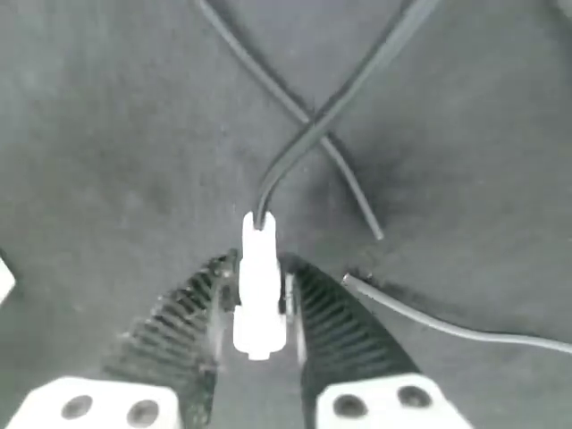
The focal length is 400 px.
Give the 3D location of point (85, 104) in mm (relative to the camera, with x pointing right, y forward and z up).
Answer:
(-68, 131, 36)

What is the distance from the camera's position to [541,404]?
0.209m

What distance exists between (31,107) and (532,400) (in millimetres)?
258

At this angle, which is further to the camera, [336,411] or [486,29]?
[486,29]

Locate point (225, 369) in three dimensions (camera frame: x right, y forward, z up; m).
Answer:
(-0.036, 0.210, -0.080)

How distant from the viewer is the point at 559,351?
184mm

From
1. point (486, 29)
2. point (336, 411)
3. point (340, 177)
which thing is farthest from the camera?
point (340, 177)

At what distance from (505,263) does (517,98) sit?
6.6 cm

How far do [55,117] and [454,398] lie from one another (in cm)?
22.1

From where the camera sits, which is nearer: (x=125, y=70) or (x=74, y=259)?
(x=125, y=70)

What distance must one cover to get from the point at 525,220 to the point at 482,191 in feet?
0.069

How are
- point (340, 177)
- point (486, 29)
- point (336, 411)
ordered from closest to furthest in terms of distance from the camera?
point (336, 411) < point (486, 29) < point (340, 177)

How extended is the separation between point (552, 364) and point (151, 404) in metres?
0.190

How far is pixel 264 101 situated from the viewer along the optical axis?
0.127m

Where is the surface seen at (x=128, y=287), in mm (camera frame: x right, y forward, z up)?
(-75, 182, -33)

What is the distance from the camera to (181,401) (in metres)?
0.077

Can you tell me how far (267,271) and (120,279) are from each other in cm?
9.1

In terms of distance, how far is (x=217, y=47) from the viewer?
0.118 m

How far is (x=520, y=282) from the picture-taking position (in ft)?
0.529

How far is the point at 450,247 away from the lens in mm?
154

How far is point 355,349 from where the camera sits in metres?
0.091

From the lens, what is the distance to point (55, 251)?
0.171 m

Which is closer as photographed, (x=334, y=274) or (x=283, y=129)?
(x=283, y=129)
